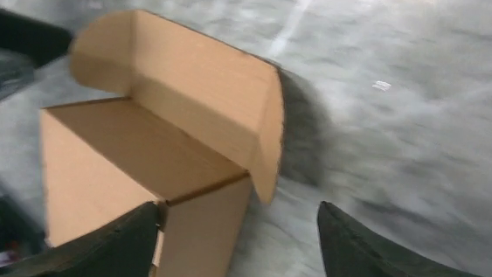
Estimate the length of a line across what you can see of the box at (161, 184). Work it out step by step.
True size ≈ 12.6 cm
Edge pixels: (41, 130), (241, 220)
Size in the image = √((241 - 41)² + (220 - 130)²) = 219 px
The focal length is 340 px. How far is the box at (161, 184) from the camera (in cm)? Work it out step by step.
Depth = focal length · true size / size in the image = 340 · 12.6 / 219 = 19.6 cm
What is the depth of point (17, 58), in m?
0.18
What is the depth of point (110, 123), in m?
0.20
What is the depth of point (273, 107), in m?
0.16
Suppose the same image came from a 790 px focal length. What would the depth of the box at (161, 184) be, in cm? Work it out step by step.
Depth = focal length · true size / size in the image = 790 · 12.6 / 219 = 45.5 cm
